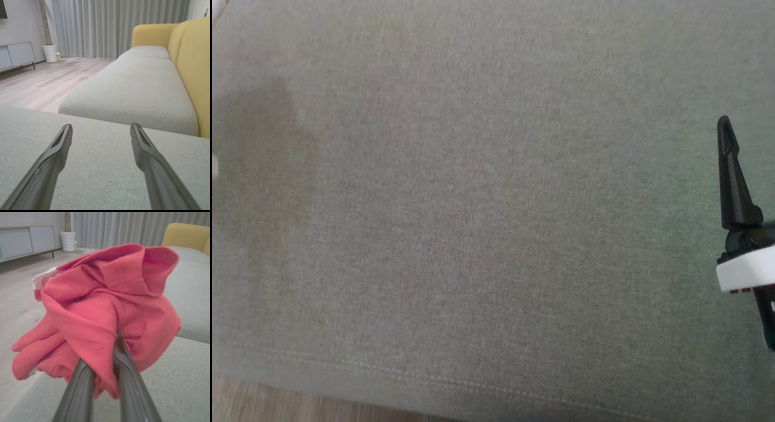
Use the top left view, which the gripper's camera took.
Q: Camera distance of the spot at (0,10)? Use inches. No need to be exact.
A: Roughly 92 in
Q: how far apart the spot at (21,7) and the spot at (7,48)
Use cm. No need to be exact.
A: Roughly 116 cm
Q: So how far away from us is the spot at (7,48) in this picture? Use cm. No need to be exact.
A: Roughly 223 cm
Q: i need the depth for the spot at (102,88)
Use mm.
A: Roughly 682 mm
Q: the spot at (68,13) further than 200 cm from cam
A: Yes
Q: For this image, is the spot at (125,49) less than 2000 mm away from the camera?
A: No
